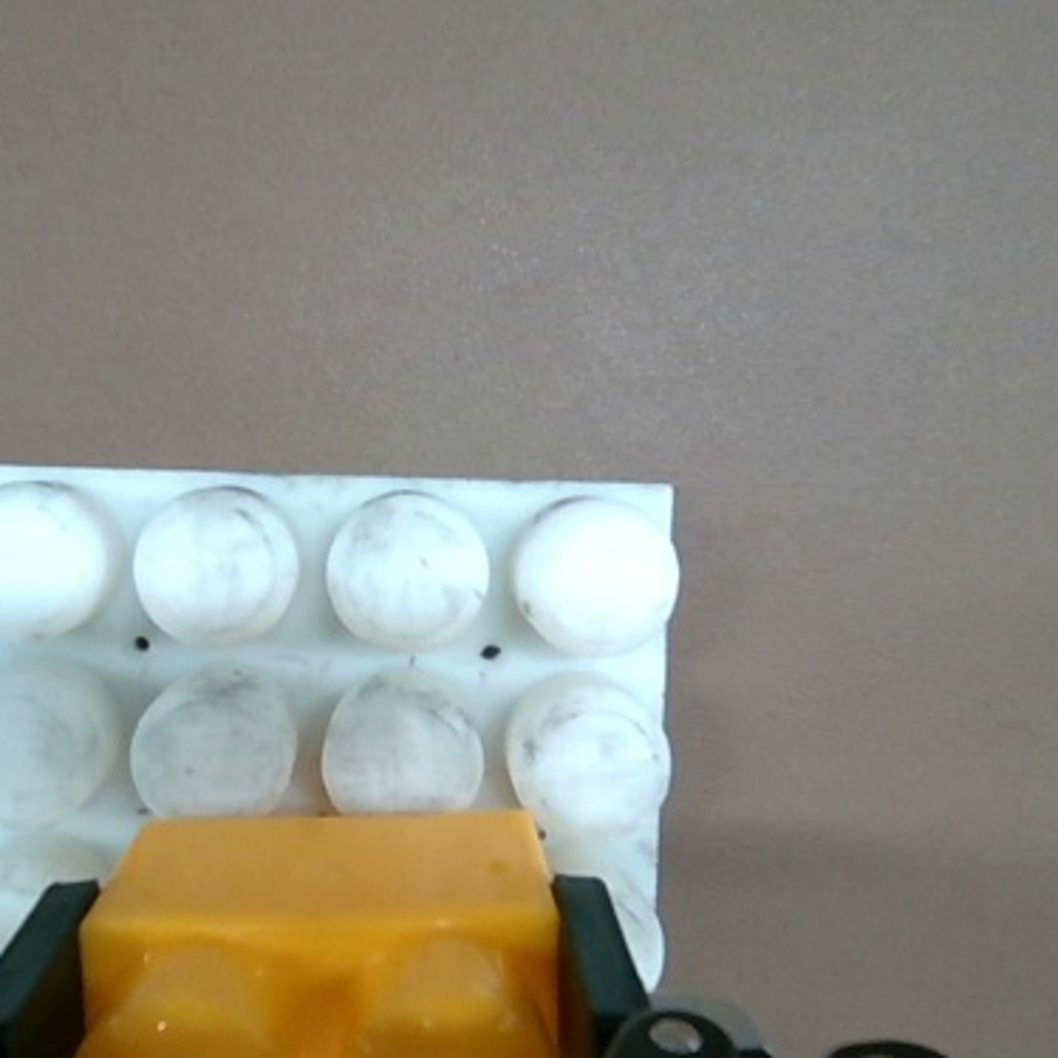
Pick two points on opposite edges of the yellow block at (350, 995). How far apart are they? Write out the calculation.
Actual span ≈ 5.5 cm
Opposite edges: (86, 995), (553, 995)
Span in pixels = 553 - 86 = 467 px
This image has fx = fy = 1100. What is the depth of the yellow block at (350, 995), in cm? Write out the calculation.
Depth = focal length × actual span / span in pixels = 1100 × 5.5 / 467 = 13.0 cm
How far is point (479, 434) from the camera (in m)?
0.203
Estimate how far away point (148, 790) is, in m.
0.162
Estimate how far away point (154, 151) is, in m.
0.199
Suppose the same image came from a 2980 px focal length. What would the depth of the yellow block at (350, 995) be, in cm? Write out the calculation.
Depth = focal length × actual span / span in pixels = 2980 × 5.5 / 467 = 35.1 cm
